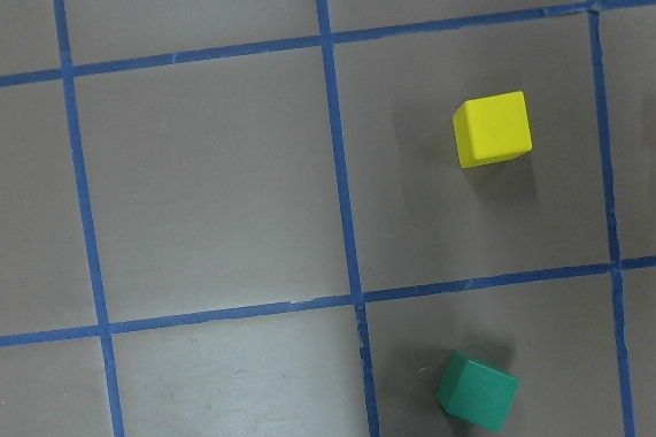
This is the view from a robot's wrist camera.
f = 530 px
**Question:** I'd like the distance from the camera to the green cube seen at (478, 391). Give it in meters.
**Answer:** 0.451m

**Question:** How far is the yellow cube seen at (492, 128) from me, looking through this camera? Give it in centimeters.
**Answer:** 44.3cm

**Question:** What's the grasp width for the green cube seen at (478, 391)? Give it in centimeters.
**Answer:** 6.4cm

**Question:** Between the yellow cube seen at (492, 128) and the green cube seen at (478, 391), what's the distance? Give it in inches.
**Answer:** 8.7in

